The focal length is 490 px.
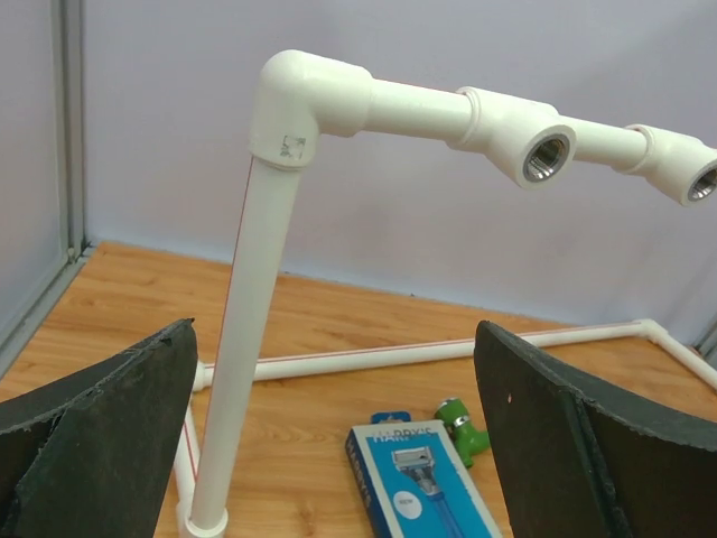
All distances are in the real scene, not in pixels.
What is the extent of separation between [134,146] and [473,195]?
52.4cm

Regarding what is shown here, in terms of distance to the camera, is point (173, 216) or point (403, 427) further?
point (173, 216)

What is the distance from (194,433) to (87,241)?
1.471ft

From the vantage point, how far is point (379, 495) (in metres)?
0.456

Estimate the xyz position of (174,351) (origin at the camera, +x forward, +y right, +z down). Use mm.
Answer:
(125, -49, 22)

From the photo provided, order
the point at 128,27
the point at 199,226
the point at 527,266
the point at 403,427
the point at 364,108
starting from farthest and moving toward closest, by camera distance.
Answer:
the point at 527,266, the point at 199,226, the point at 128,27, the point at 403,427, the point at 364,108

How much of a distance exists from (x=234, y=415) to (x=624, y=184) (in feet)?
2.483

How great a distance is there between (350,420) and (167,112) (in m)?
0.489

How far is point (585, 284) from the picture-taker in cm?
90.6

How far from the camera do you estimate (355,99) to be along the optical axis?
8.55 inches

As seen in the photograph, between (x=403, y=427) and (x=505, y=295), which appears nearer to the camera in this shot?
(x=403, y=427)

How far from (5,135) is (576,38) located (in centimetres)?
73.1

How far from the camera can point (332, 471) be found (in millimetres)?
500

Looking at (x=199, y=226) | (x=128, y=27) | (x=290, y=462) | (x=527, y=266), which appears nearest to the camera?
(x=290, y=462)

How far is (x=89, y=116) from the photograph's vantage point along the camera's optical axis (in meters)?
0.664

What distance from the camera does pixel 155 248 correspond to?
0.781m

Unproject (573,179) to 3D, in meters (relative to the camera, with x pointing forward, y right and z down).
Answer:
(0.794, 0.345, -0.144)

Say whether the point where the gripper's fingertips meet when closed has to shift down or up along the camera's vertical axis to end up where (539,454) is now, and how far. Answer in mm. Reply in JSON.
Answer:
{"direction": "down", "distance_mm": 21}

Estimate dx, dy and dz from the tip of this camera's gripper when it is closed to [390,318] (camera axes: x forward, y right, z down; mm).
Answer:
(621, 57, 60)

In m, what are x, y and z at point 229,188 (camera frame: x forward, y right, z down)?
(0.741, -0.201, -0.123)

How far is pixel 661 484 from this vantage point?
66 millimetres

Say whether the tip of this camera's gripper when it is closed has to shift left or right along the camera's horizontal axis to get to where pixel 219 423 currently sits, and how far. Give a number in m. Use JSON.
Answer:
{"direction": "left", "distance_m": 0.083}

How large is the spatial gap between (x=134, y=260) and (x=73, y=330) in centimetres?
17.4

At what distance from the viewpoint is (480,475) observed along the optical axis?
0.550 m

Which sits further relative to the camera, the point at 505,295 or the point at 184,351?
the point at 505,295

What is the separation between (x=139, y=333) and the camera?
590 mm

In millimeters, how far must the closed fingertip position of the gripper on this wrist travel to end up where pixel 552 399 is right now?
70
